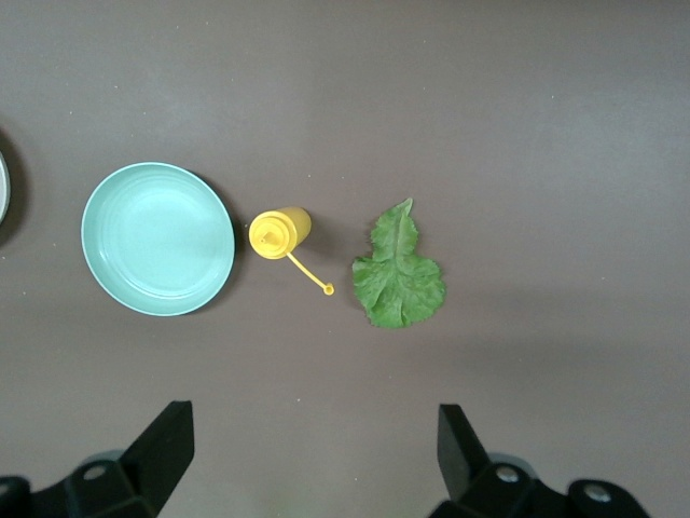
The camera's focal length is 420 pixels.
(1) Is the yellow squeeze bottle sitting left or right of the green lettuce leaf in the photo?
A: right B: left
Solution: B: left
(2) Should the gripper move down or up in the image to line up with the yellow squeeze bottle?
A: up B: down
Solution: A: up
